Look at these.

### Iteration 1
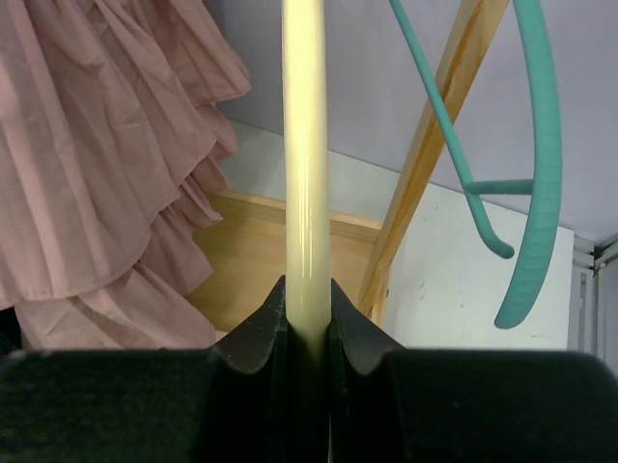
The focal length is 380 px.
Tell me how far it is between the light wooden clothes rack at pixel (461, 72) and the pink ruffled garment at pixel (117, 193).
9.6 inches
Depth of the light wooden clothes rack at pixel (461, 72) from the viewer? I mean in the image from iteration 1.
8.9 inches

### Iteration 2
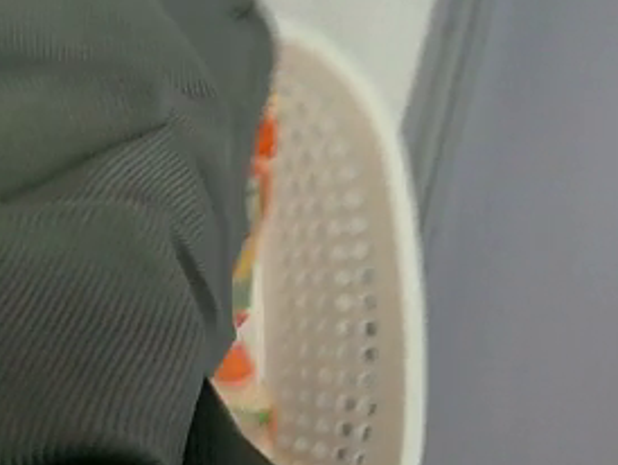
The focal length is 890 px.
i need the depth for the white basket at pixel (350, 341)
15.6 inches
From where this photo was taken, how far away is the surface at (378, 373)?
15.3 inches
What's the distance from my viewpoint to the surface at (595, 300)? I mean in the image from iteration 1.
24.2 inches
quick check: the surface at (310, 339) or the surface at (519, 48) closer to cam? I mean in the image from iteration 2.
The surface at (310, 339)
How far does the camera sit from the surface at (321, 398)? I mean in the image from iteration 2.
15.9 inches
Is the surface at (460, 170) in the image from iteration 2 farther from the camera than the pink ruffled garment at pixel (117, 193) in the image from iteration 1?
Yes
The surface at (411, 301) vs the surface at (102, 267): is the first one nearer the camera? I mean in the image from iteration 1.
No
